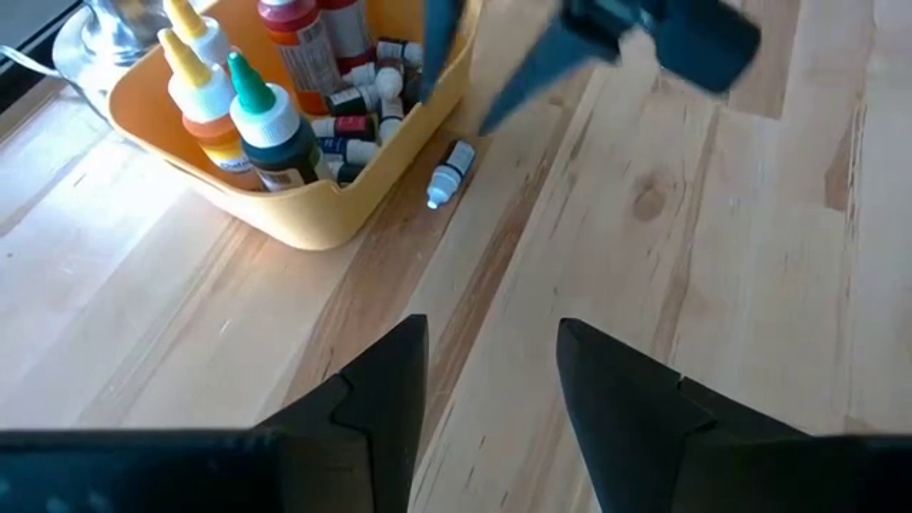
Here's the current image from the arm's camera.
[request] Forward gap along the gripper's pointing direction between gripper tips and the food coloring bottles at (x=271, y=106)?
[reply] Approximately 12.4 cm
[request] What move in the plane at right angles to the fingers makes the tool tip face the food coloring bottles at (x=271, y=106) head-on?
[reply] Left by 9.6 cm and up by 5.0 cm
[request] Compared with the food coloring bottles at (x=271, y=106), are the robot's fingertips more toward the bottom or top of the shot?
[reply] Bottom
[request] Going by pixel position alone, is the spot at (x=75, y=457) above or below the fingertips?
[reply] Below
